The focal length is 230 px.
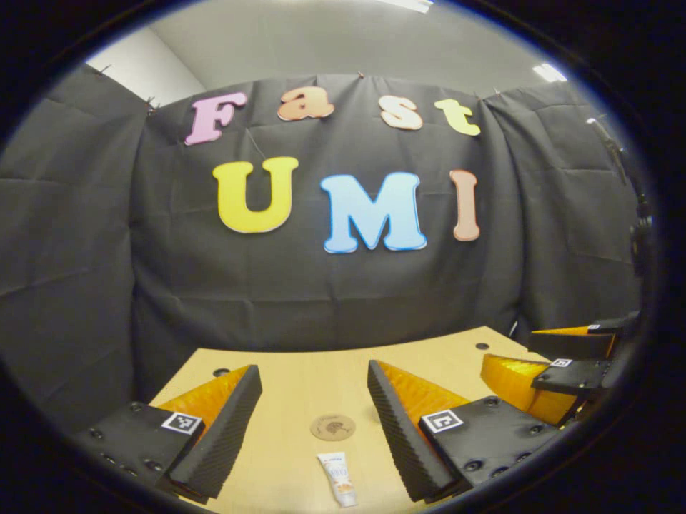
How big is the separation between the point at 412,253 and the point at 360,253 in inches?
7.15

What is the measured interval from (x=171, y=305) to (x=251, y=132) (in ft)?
2.749

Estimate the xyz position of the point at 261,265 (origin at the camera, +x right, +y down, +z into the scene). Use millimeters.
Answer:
(-268, 30, 717)

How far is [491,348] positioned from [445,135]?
886 mm

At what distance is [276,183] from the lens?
2.328 ft

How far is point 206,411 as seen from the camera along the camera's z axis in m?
0.061

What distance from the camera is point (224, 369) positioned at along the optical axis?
510 mm

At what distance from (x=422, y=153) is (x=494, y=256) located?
51.1cm

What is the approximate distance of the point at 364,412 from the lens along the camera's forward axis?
0.389 m

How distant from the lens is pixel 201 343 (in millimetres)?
702

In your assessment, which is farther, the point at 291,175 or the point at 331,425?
the point at 291,175

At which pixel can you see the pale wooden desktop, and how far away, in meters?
[301,372], 0.547 meters

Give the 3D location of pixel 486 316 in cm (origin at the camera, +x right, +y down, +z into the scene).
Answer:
(58.0, 25.9, 75.0)

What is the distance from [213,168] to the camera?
694 millimetres

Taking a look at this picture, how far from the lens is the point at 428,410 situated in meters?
0.069

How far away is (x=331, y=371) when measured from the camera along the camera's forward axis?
0.558 metres

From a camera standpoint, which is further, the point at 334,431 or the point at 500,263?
the point at 500,263

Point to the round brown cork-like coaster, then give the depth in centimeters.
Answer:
(332,427), 34.1 centimeters

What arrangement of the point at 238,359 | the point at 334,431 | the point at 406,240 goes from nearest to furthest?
the point at 334,431, the point at 238,359, the point at 406,240

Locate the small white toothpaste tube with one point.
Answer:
(338, 479)
